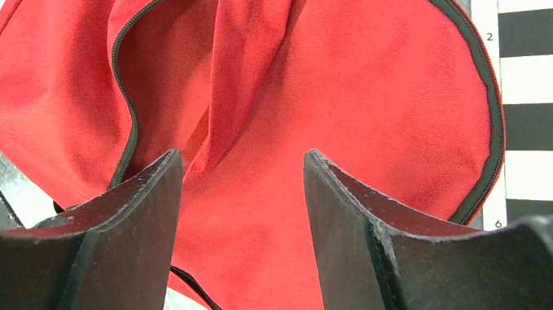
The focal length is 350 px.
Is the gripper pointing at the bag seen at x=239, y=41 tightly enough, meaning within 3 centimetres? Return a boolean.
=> True
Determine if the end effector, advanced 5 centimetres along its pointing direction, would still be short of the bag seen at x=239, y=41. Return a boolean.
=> True
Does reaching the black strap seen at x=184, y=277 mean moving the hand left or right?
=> Left.
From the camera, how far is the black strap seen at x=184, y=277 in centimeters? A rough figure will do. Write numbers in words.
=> Twenty-nine centimetres.
